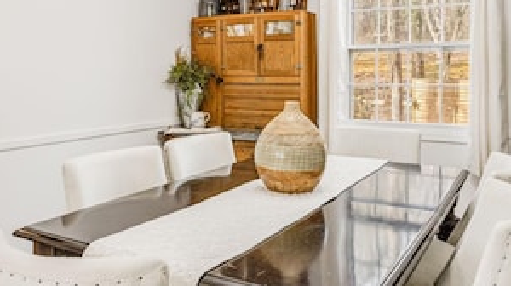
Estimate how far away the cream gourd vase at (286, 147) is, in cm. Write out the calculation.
Opposite edges: (291, 100), (291, 195)
Physical span ≈ 36.0 cm
Span in the image = 195 - 100 = 95 px
Focal length ≈ 490 px
Distance from the camera = focal length · physical span / span in the image = 490 · 36.0 / 95 = 185.7 cm
